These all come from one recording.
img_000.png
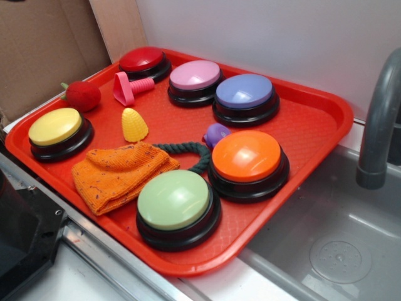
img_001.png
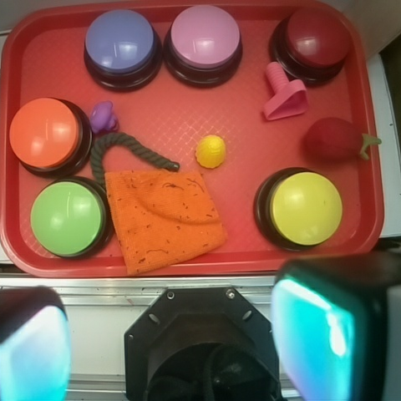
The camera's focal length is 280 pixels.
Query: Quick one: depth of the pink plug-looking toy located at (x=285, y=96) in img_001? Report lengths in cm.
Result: 27.4 cm
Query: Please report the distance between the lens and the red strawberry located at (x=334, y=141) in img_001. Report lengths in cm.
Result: 26.5 cm
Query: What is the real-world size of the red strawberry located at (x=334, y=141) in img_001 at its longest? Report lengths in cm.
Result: 8.0 cm
